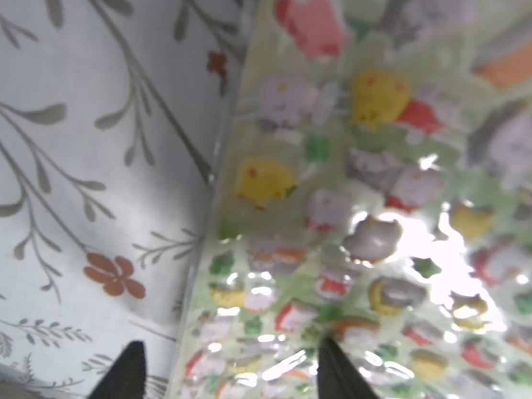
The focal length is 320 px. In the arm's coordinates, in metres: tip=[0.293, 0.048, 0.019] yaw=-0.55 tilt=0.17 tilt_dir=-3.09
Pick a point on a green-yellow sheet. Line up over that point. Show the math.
Green-yellow sheet: at (415, 137)
Spot straight below the gripper: (230, 349)
Gap right in the image ≈ 0.033 m
Gap up in the image ≈ 0.069 m
Image right, in the arm's axes = (cos(yaw), sin(yaw)) = (cos(-0.55), sin(-0.55)) = (0.853, -0.523)
Image up, in the arm's axes = (-sin(yaw), cos(yaw)) = (0.523, 0.853)
Move = gap right * image right + gap up * image up = 0.033 * (0.853, -0.523) + 0.069 * (0.523, 0.853) = (0.064, 0.042) m
Goal = tip + move = (0.293, 0.048) + (0.064, 0.042) = (0.357, 0.090) m
Distance to move = sqrt(0.064^2 + 0.042^2) = 0.077 m
Lined up to begin with (within 0.02 m)? 0.077 >= 0.02, so no
